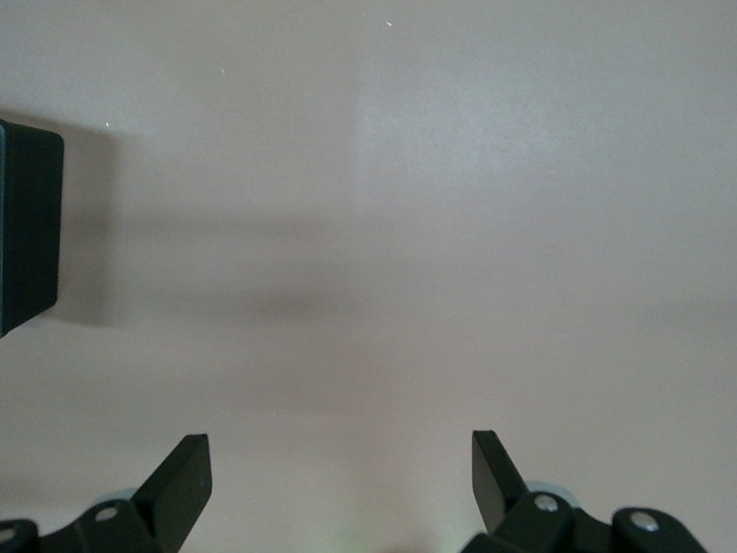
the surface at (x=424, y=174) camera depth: 21.2 inches.
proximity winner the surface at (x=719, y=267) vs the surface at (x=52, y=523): The surface at (x=719, y=267).
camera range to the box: 19.4 inches.
